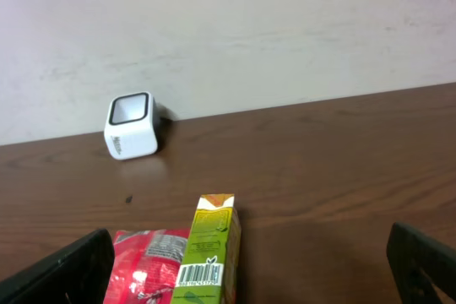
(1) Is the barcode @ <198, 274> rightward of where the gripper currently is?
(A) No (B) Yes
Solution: (A) No
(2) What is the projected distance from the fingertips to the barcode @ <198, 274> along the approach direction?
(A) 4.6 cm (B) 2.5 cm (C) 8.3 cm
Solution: (C) 8.3 cm
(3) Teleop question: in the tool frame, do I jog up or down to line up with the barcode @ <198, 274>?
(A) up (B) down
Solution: (B) down
